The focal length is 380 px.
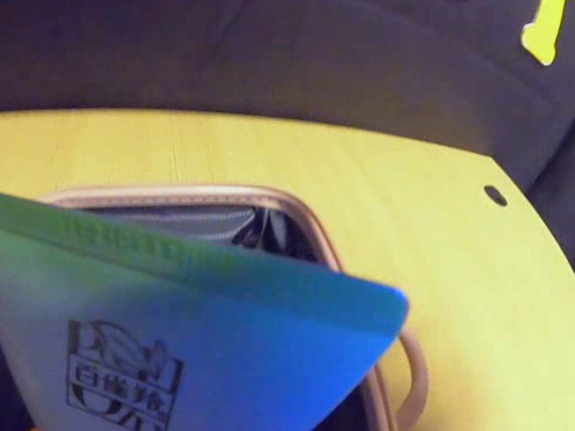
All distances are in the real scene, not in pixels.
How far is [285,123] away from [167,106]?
0.174m

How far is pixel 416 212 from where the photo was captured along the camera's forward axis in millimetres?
503

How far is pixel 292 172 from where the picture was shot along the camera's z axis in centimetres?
45.9

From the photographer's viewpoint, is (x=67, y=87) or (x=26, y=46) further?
(x=67, y=87)

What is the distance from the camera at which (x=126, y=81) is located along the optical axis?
15.20 inches

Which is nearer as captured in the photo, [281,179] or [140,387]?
[140,387]

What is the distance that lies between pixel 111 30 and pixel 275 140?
0.259m

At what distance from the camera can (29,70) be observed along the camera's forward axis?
0.318 meters

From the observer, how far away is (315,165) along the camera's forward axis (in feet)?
1.602

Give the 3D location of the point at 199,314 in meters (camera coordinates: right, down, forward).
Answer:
(-0.010, 0.013, 0.042)

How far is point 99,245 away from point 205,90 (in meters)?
0.442

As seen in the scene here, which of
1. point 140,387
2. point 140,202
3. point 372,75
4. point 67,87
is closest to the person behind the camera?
point 140,387

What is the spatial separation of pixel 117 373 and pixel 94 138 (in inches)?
16.78

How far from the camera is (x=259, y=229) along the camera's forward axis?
296 millimetres

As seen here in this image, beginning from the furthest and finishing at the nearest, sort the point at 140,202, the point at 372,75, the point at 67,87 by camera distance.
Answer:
the point at 372,75, the point at 67,87, the point at 140,202

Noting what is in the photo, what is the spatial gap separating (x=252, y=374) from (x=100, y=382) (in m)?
0.023

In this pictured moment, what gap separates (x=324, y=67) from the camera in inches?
17.52

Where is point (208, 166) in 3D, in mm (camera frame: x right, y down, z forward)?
(-88, -64, 415)

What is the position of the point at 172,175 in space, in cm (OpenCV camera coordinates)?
(-12.3, -5.0, 38.6)

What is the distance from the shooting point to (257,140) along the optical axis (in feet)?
1.575

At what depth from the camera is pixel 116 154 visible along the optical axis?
384 millimetres

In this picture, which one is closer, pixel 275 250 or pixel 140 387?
pixel 140 387

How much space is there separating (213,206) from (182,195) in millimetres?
27
